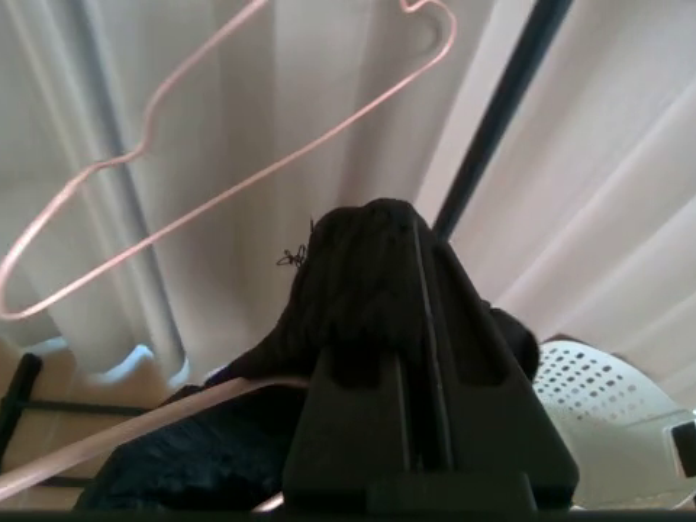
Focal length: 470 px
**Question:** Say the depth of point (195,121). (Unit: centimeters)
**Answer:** about 59.1 centimeters

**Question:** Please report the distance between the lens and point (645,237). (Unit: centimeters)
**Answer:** about 69.8 centimeters

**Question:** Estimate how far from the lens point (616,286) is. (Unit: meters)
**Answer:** about 0.818 meters

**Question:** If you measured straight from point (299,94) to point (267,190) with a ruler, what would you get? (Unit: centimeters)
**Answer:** about 17.6 centimeters

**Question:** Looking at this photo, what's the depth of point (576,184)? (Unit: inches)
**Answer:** about 24.1 inches

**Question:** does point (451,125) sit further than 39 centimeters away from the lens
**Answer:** yes

